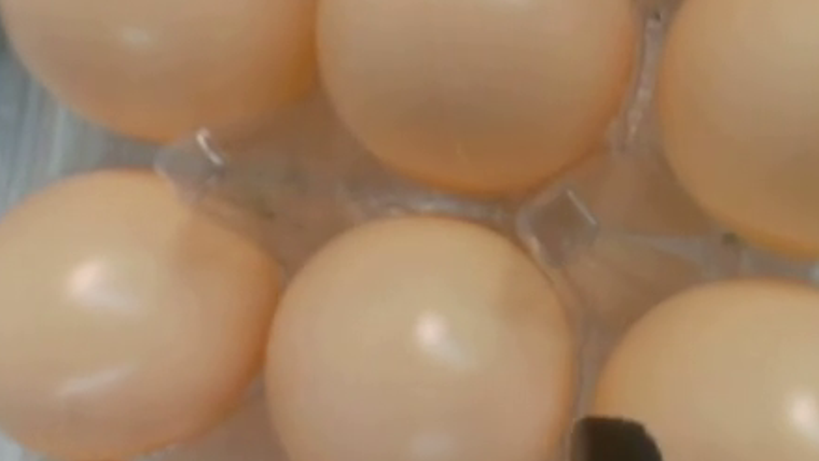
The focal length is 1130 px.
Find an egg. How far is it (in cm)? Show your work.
Position in the image: (107, 329)
Endpoints: (24, 443), (189, 208)
Apparent size = √((189 − 24)² + (443 − 208)²) = 287 px
Real size ≈ 4.2 cm
Distance from the camera = focal length × real size ÷ apparent size = 1130 × 4.2 ÷ 287 = 16.5 cm
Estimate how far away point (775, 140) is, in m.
0.138
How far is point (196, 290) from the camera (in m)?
0.165
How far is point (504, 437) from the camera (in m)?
0.151
